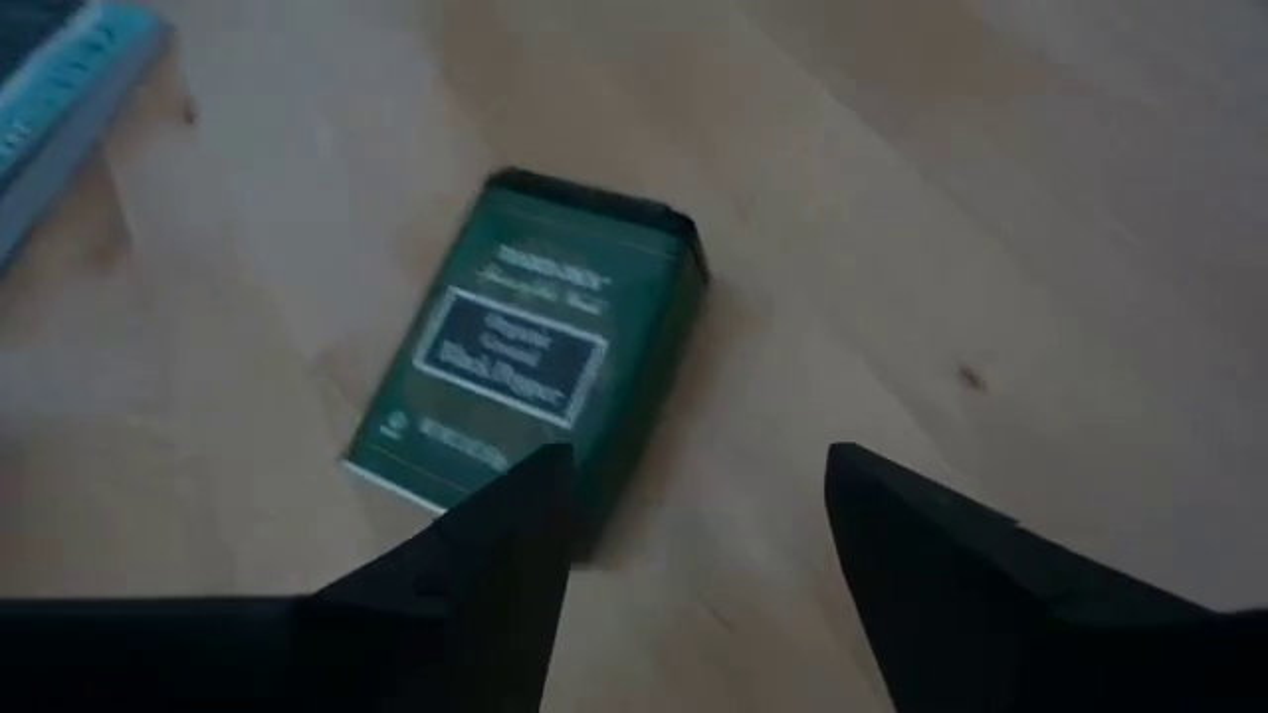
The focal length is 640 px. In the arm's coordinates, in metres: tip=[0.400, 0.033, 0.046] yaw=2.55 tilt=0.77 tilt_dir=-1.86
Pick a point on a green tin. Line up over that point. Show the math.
Green tin: pixel (535, 359)
Where the gripper would land: (740, 507)
Offset right in the picture: about -0.040 m
Offset up in the picture: about 0.030 m
Picture right, in the arm's axes = (cos(yaw), sin(yaw)) = (cos(2.55), sin(2.55)) = (-0.830, 0.558)
Picture up, in the arm's axes = (-sin(yaw), cos(yaw)) = (-0.558, -0.830)
Move = offset right * picture right + offset up * picture up = -0.040 * (-0.830, 0.558) + 0.030 * (-0.558, -0.830) = (0.016, -0.047) m
New position = tip + move = (0.400, 0.033) + (0.016, -0.047) = (0.416, -0.014) m
Length of the move = sqrt(0.016^2 + (-0.047)^2) = 0.050 m
Lined up before moving (within 0.02 m)? 0.050 >= 0.02, so no
